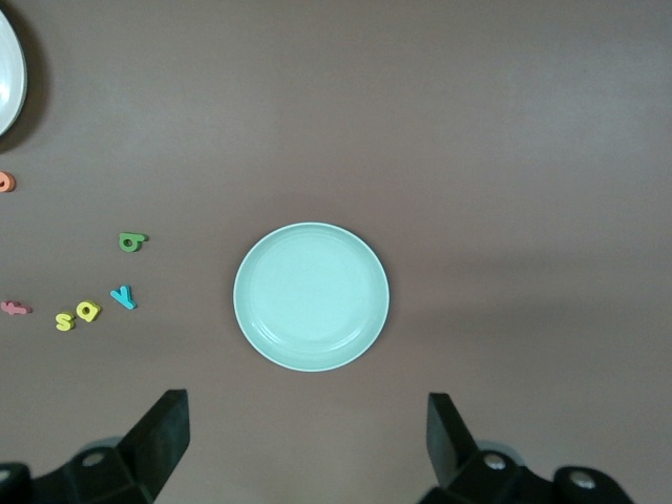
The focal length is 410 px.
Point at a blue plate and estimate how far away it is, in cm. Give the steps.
Position in the image: (311, 291)
Endpoints: (233, 297), (389, 297)
Apparent span = 389 − 233 = 156 px
Real span ≈ 19.9 cm
Distance from the camera = focal length × real span / apparent span = 410 × 19.9 / 156 = 52.3 cm
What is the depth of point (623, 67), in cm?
49.0
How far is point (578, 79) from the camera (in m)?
0.492
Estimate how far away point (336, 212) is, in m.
0.522
